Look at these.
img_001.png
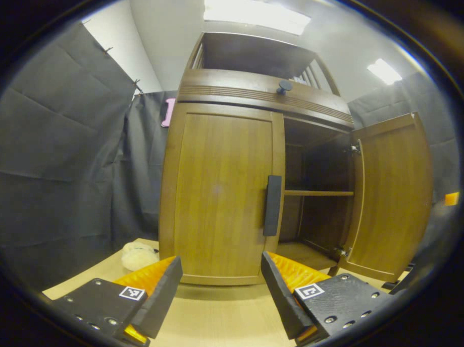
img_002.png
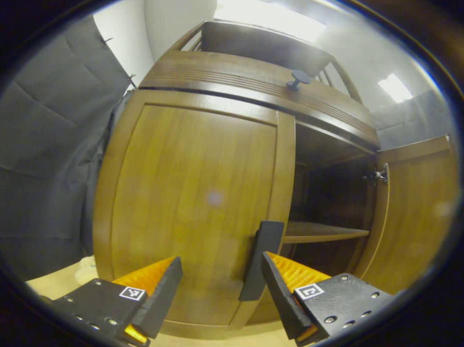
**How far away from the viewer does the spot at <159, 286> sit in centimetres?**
6.9 cm

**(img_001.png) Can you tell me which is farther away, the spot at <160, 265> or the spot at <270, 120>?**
the spot at <270, 120>

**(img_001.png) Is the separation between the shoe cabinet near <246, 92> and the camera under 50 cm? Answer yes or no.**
yes

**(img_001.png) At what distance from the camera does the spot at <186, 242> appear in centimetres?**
22.8 cm

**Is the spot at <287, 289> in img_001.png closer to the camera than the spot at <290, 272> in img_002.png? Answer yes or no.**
yes

